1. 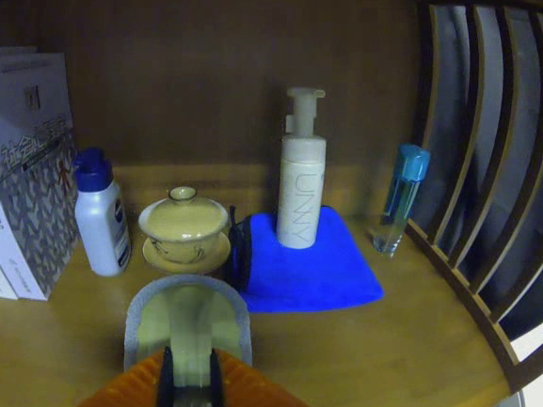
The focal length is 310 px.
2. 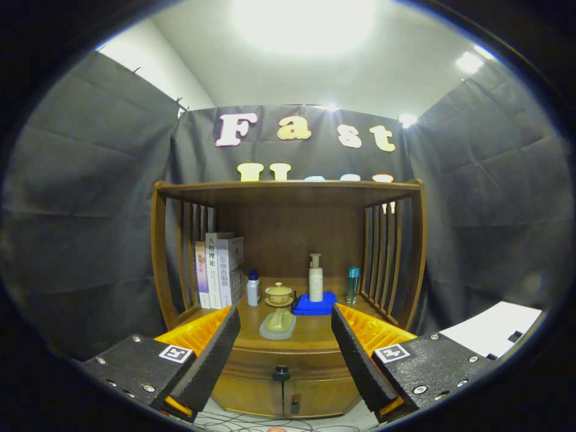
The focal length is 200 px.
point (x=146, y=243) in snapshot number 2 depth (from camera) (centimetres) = 81
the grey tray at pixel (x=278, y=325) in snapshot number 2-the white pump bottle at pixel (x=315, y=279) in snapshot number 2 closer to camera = grey tray
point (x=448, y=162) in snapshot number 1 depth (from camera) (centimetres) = 32
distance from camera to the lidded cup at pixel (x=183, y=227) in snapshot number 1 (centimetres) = 25
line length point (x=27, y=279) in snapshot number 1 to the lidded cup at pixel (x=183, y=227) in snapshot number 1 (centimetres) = 15
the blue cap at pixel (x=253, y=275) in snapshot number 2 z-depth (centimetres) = 55
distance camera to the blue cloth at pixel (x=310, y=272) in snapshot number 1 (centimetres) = 28
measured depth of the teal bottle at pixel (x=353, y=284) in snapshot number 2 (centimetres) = 56
